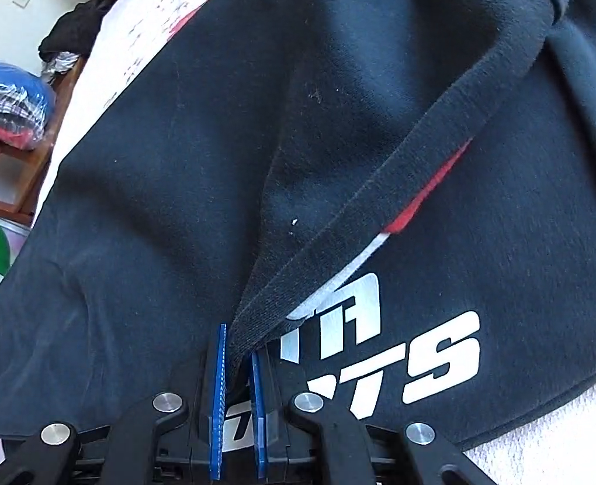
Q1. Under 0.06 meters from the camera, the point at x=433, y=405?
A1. no

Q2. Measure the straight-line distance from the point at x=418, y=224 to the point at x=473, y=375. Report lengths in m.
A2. 0.049

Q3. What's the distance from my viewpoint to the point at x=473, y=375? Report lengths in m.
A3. 0.085

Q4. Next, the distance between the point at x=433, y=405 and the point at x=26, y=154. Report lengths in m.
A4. 1.385

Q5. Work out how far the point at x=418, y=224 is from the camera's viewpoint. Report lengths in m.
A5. 0.110

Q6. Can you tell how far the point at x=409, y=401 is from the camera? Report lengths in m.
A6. 0.092

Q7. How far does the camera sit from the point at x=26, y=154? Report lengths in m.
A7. 0.988

